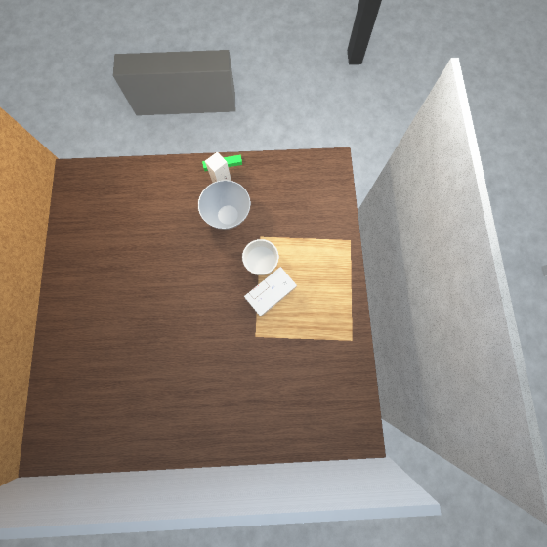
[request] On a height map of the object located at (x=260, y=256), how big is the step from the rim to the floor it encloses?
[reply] 1.7 in
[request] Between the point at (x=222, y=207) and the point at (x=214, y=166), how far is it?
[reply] 6.1 in
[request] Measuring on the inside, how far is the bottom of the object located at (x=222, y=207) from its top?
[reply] 3.5 in
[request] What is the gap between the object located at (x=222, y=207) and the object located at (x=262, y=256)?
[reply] 2.7 in
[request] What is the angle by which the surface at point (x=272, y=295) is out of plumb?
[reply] 90°
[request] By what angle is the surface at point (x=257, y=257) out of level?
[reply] 0°
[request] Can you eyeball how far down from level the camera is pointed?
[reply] 77°
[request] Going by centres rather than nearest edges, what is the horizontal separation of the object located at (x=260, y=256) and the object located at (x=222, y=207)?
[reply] 8.1 in
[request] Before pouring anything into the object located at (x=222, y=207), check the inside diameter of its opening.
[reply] 6.5 in
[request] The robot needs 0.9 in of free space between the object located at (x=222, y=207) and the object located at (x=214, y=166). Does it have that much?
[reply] no
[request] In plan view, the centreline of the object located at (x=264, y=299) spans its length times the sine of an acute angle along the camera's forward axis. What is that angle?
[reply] 40°
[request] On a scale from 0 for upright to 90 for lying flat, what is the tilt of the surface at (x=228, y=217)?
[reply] 89°
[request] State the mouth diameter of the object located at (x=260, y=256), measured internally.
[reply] 4.3 in
